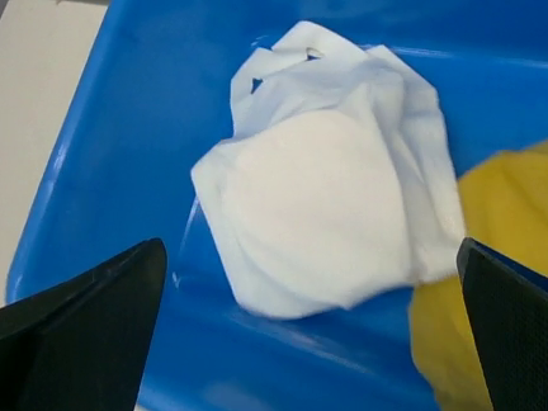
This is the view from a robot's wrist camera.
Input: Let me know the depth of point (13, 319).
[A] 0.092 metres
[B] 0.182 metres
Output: [A]
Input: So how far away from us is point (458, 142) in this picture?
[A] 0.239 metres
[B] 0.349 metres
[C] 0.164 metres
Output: [B]
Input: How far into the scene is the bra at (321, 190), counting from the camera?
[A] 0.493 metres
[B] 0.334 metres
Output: [B]
